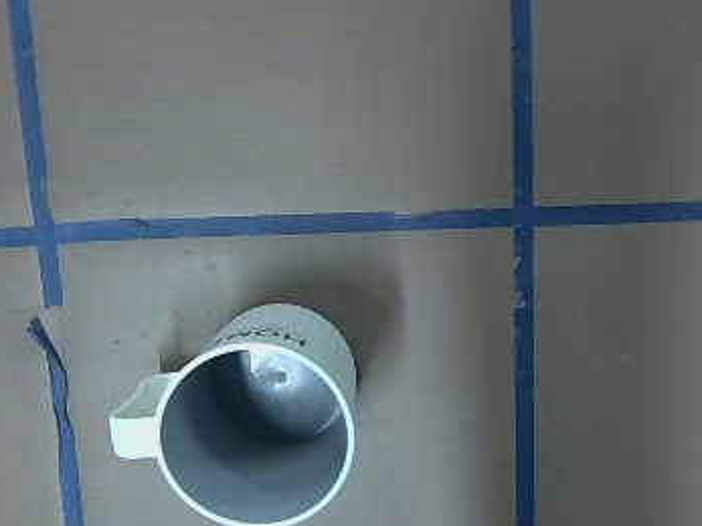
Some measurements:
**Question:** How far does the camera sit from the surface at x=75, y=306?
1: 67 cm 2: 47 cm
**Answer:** 2

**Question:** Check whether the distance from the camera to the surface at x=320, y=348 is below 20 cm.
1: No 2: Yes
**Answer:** 1

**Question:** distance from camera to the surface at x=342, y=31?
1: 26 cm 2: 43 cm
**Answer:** 2

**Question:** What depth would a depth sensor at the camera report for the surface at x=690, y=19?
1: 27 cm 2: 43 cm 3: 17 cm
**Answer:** 2

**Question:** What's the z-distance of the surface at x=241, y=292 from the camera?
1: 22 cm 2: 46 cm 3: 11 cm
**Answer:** 2

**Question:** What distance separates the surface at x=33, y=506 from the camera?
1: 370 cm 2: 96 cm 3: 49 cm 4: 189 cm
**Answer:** 3

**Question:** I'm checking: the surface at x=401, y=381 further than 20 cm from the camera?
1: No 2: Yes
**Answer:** 2

